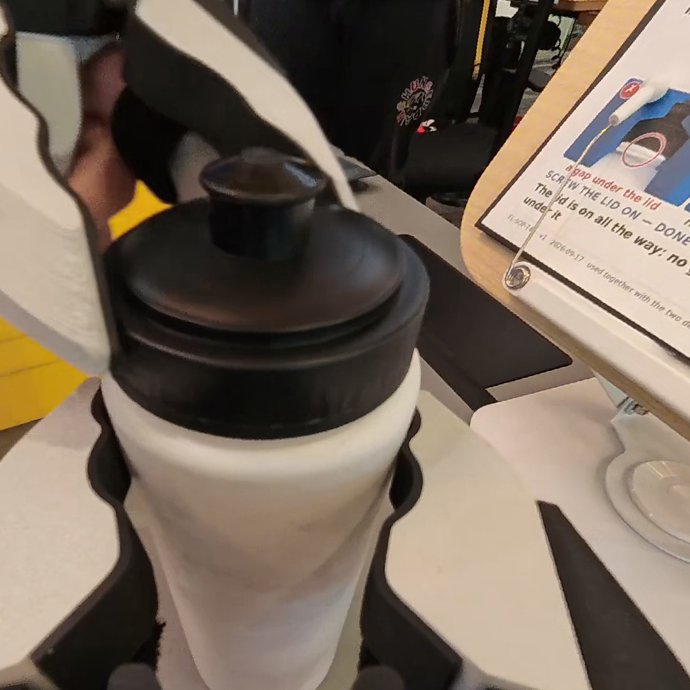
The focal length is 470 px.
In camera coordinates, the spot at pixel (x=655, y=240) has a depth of 23.3 cm.
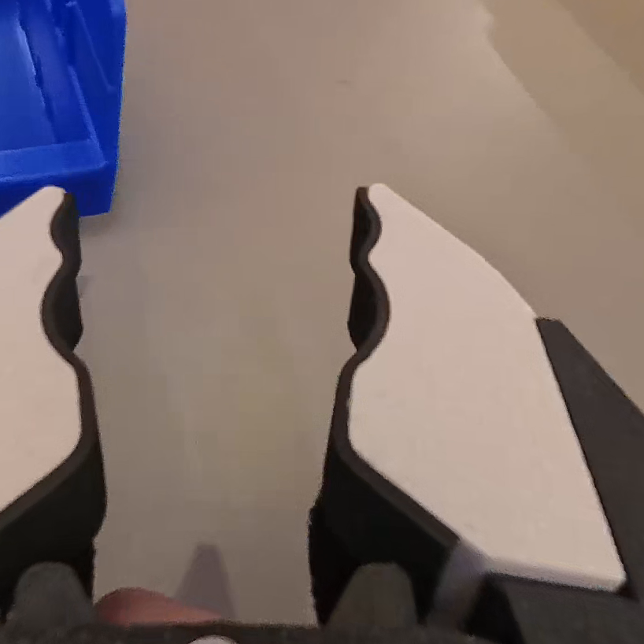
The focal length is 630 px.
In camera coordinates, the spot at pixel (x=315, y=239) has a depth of 27.5 cm.
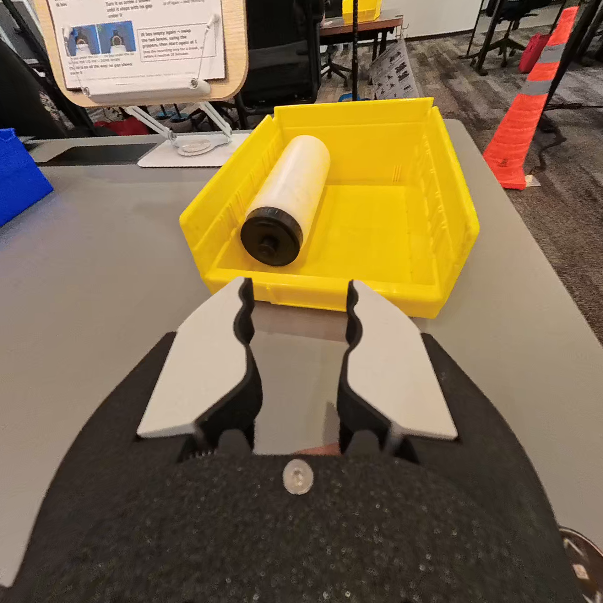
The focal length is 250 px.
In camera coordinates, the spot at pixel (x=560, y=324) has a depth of 22.2 cm.
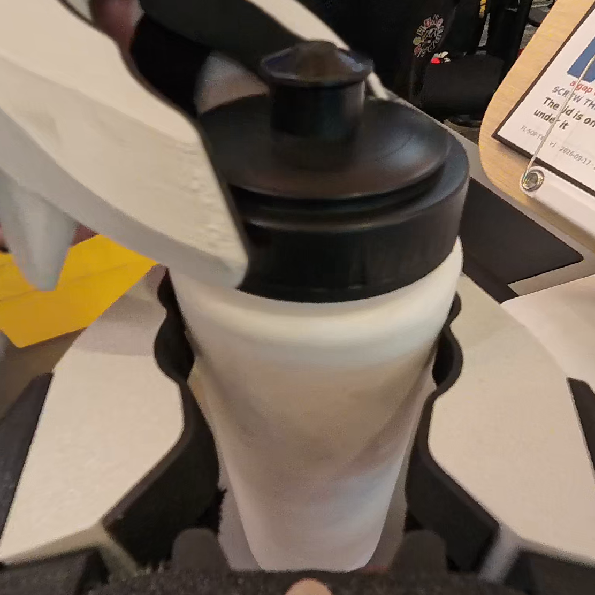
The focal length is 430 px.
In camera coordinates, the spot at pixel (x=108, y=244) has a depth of 29.7 cm.
